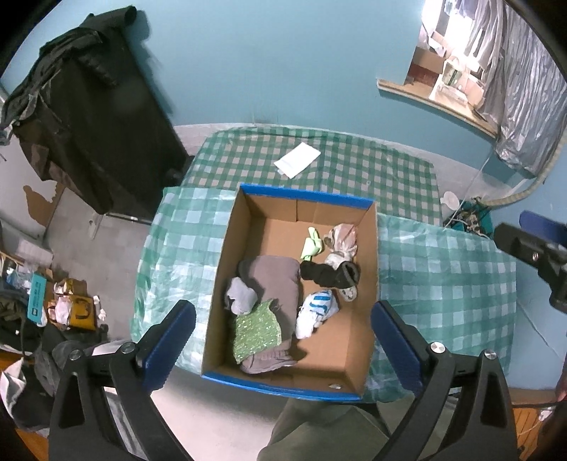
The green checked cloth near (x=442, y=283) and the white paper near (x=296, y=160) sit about 0.764 meters from each other.
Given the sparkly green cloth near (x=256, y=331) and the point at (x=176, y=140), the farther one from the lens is the point at (x=176, y=140).
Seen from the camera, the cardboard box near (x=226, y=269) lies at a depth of 0.337 meters.
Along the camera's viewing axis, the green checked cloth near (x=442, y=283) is 0.376 meters out.
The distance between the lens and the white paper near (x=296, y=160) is 0.924 meters.
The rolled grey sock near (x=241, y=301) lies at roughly 0.311 meters from the camera.
